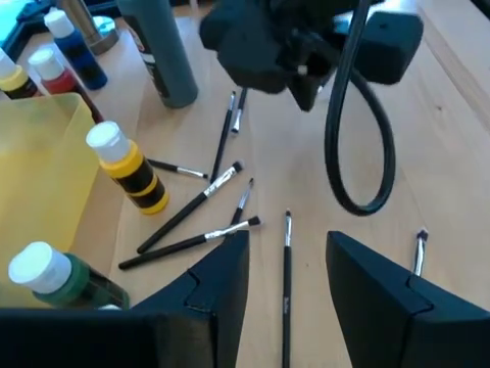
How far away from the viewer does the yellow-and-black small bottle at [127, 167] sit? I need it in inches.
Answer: Maybe 10.8 in.
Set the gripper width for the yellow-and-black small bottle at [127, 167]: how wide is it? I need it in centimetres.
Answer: About 3.1 cm across.
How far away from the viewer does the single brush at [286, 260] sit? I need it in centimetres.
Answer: The camera is 27.6 cm from the single brush at [286, 260].
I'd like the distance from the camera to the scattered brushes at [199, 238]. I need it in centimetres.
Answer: Depth: 29.5 cm.
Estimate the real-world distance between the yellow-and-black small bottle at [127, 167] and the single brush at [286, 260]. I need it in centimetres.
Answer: Roughly 15.3 cm.
